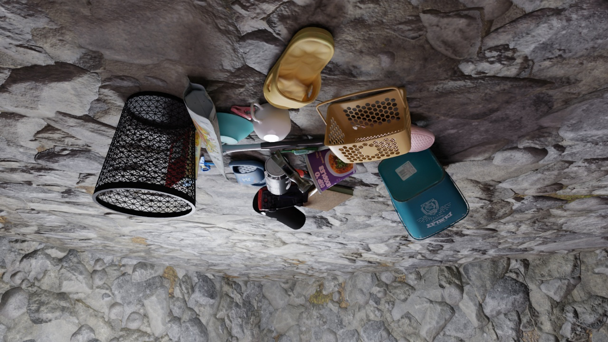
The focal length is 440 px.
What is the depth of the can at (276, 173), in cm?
132.8
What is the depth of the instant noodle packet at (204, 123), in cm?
102.0
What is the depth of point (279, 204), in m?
1.52
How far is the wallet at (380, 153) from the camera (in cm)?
122.2
